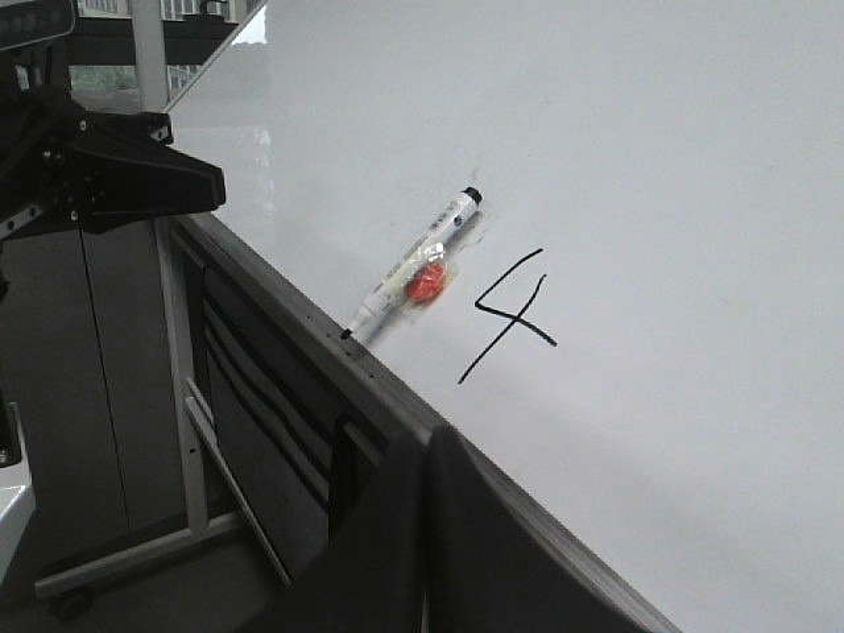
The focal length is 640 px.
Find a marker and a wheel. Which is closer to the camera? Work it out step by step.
Marker: pixel (388, 293), depth ≈ 41.6 cm
Wheel: pixel (74, 603), depth ≈ 126.4 cm
Compare the depths: 41.6 < 126.4
Closer: marker
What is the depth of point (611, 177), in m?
0.385
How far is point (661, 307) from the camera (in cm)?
32.2
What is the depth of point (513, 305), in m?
0.377
